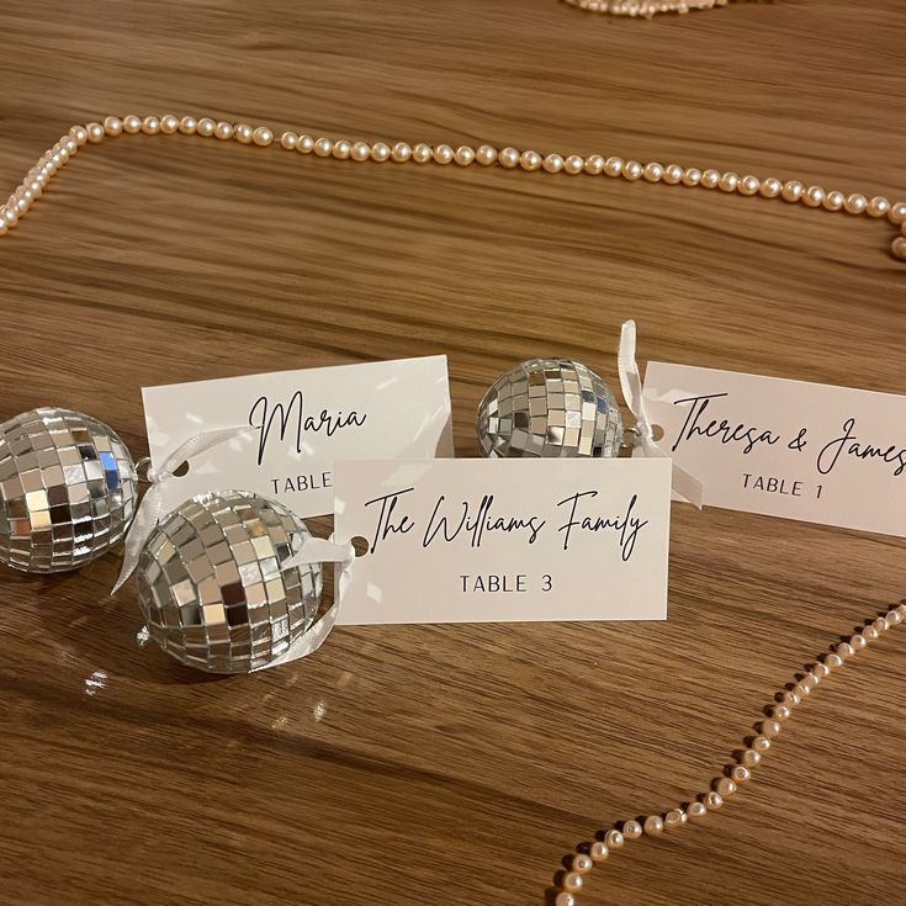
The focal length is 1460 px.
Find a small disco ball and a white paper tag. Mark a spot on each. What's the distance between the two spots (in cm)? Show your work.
Small disco ball: pixel (226, 582), depth: about 36.7 cm
White paper tag: pixel (504, 540), depth: about 40.2 cm
Gap across the image: about 7.2 cm
Depth gap = 40.2 - 36.7 = 3.5 cm
Straight-line distance = sqrt(gap across the image^2 + depth gap^2) = sqrt(7.2^2 + 3.5^2) = 8.0 cm
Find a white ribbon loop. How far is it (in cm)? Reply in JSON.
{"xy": [644, 422], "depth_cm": 43.5}
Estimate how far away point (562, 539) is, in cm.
40.3
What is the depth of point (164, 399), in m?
0.415
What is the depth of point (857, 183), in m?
0.560
